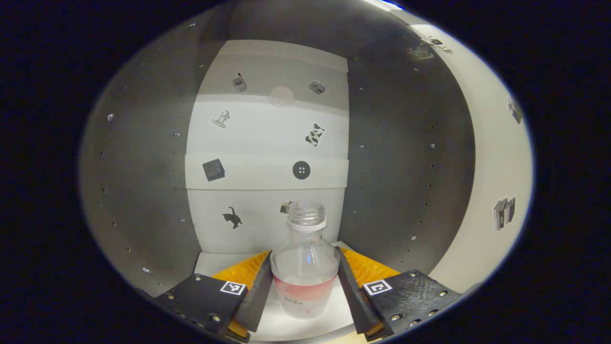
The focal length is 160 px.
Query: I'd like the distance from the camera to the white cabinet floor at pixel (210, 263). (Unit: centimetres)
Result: The white cabinet floor at pixel (210, 263) sits about 23.0 centimetres away.
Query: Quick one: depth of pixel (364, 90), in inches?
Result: That's 11.4 inches.
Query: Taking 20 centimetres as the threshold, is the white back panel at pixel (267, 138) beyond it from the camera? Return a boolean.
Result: True
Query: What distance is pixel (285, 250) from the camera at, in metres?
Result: Approximately 0.103 metres.
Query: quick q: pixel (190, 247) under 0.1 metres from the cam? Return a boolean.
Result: False
